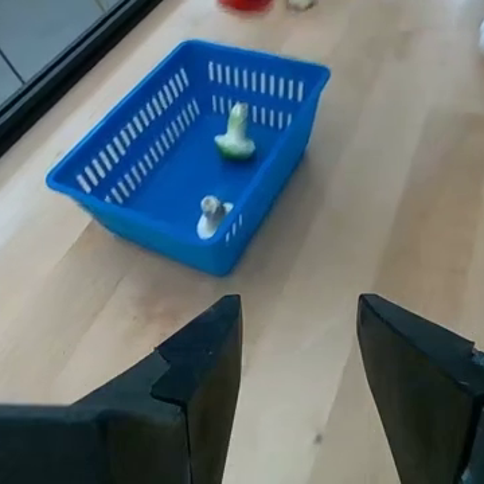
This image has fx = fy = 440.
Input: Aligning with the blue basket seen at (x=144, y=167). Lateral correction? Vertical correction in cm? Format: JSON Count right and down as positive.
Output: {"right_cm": -9.0, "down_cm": -0.4}
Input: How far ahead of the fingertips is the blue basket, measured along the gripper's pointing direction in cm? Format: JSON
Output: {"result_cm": 20.2}
